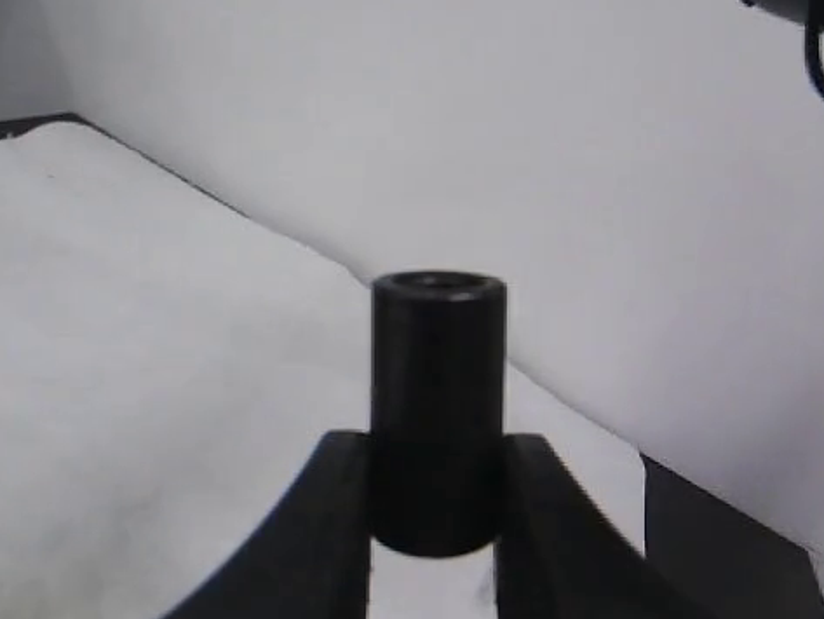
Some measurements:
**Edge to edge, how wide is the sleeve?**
1.7 centimeters.

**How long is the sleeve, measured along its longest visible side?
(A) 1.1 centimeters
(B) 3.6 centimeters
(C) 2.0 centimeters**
(B) 3.6 centimeters

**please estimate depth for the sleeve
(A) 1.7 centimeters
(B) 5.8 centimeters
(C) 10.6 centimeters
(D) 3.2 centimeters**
(C) 10.6 centimeters

